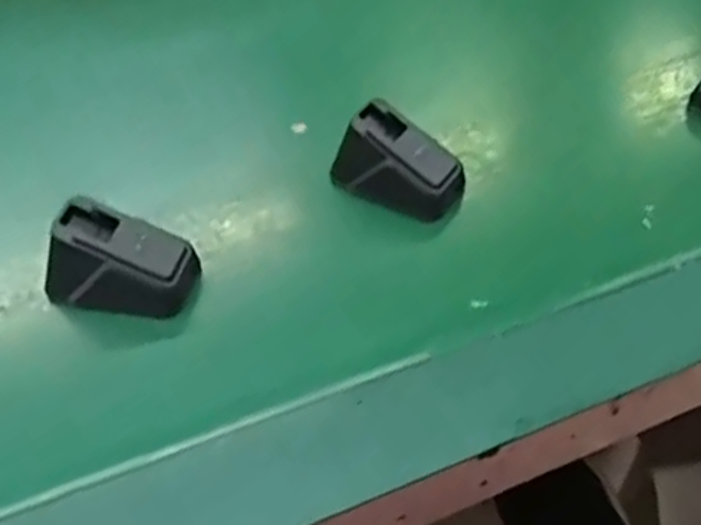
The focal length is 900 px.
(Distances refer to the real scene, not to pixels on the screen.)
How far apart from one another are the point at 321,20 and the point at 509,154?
38.3 cm

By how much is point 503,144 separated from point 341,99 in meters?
0.276

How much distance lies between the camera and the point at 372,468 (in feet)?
1.271

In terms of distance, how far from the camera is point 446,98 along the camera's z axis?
1420mm

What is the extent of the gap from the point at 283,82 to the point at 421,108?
22.4cm

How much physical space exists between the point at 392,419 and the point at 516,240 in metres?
1.215

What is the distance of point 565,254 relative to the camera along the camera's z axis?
155.7cm

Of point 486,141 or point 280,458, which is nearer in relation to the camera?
point 280,458

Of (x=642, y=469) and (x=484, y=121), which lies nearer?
(x=642, y=469)

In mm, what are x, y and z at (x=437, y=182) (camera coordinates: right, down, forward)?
(46, -42, 473)

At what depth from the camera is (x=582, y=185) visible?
4.804 ft

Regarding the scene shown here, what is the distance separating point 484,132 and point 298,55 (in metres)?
0.326

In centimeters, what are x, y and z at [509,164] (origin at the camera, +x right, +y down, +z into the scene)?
(26.4, -16.4, 148.0)

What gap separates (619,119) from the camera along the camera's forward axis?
134.5 cm

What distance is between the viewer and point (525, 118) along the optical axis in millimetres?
1415

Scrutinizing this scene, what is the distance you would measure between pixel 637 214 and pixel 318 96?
1.799 feet

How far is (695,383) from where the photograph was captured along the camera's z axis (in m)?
0.426

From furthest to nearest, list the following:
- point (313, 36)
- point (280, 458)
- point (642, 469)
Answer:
point (313, 36) → point (642, 469) → point (280, 458)

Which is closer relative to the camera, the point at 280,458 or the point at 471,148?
the point at 280,458

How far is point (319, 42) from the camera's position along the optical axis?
1.350m

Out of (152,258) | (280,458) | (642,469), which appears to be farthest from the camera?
(642,469)

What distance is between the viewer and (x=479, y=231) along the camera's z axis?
1575mm

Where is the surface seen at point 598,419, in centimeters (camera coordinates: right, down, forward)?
(11.4, 7.2, 40.7)
